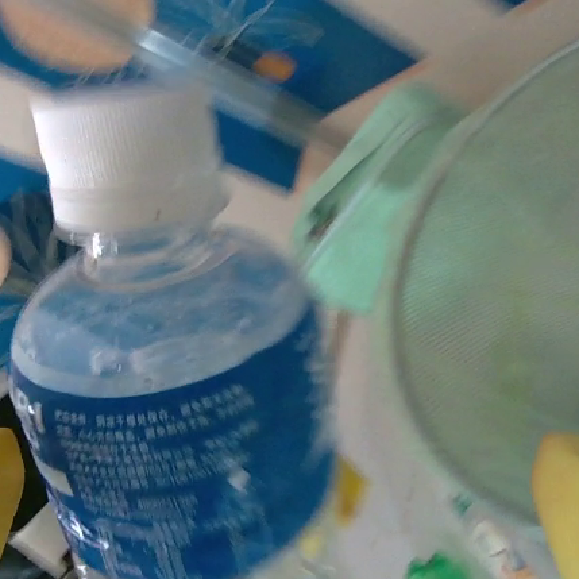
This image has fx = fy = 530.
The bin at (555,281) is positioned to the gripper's right.
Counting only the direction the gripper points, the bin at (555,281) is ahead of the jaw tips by 28.9 cm.
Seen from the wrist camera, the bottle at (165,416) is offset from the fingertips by 2.3 cm left.
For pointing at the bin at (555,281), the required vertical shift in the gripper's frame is down.
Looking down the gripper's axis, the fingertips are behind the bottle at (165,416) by 1.5 cm.
